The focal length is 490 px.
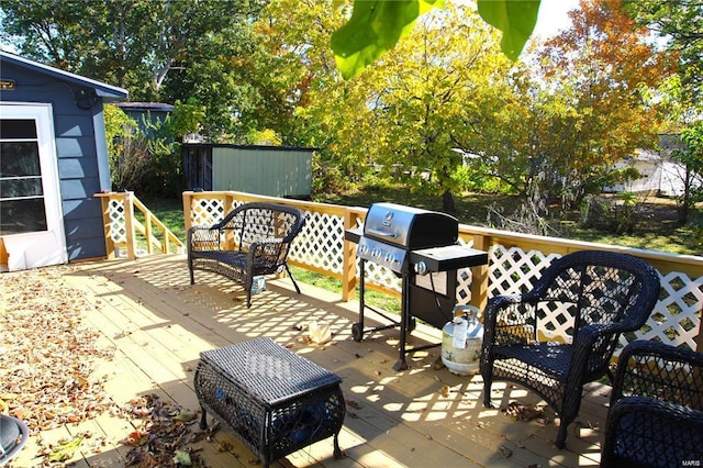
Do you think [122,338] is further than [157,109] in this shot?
No

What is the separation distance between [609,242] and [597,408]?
6.90 metres

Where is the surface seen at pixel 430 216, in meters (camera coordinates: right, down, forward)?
(0.55, -0.12, 3.43)

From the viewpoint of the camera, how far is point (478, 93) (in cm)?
1044

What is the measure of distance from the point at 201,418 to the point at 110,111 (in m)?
10.2

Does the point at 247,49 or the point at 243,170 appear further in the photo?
the point at 247,49

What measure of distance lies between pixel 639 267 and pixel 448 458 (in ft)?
4.87

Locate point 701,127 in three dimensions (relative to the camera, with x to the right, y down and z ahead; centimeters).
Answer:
(434, -132, 610)

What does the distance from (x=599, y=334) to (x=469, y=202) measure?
12.1m

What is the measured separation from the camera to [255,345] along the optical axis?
9.32ft

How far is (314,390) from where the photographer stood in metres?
2.30

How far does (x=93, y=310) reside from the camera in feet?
15.3

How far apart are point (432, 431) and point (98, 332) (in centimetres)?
294

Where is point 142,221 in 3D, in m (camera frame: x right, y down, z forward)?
(-4.52, -0.27, 10.61)

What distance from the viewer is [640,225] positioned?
10.4m

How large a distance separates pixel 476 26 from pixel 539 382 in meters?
9.38

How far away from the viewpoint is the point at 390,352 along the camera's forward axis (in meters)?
3.81

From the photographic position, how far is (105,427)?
2729 mm

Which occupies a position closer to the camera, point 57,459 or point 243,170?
point 57,459

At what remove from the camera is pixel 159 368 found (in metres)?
3.48

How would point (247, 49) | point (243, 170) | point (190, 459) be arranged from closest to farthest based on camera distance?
1. point (190, 459)
2. point (243, 170)
3. point (247, 49)

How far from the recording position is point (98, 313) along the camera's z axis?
181 inches

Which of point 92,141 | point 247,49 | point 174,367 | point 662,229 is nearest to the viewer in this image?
point 174,367
